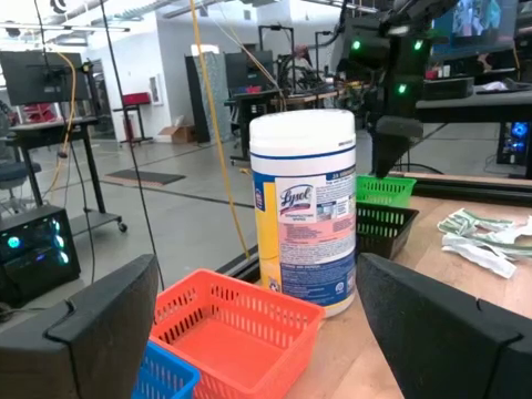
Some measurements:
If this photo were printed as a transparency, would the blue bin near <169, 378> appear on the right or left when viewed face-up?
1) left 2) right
1
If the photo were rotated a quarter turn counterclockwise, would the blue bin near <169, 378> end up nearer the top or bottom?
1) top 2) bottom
2
